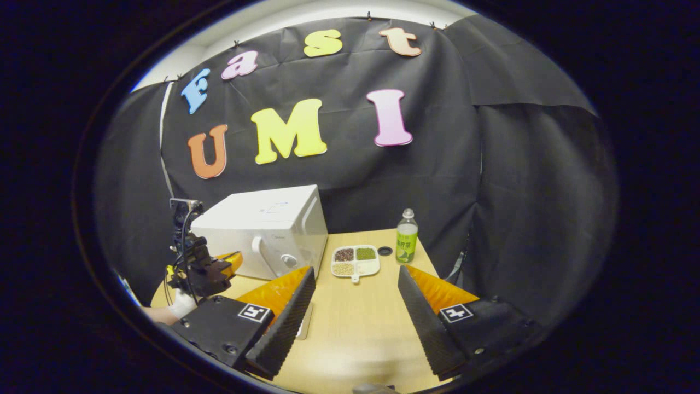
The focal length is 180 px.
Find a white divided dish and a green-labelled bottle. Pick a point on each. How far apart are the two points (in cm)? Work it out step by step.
White divided dish: at (355, 260), depth: about 55.8 cm
Green-labelled bottle: at (406, 236), depth: about 46.5 cm
Gap in the image plane: about 18.0 cm
Depth gap = 55.8 - 46.5 = 9.3 cm
Total distance = sqrt(gap in the image plane^2 + depth gap^2) = sqrt(18.0^2 + 9.3^2) = 20.3 cm
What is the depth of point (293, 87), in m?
0.64
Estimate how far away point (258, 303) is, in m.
0.08
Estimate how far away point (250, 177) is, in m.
0.80
